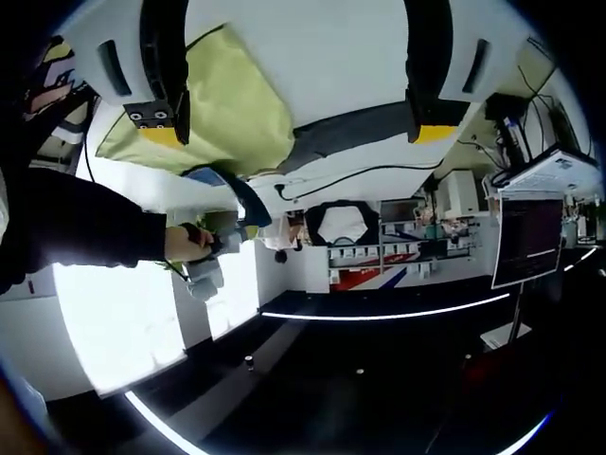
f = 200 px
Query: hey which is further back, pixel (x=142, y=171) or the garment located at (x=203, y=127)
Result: Pixel (x=142, y=171).
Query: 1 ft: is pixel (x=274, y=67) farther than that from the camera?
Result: No.
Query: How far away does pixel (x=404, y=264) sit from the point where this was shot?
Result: About 15.5 ft.
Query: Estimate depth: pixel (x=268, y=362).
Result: About 8.3 ft.
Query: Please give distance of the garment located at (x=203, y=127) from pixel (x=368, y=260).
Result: About 17.4 ft.
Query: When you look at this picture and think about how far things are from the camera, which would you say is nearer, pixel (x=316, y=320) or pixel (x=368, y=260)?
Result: Pixel (x=316, y=320).
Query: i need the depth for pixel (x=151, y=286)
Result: About 6.9 ft.
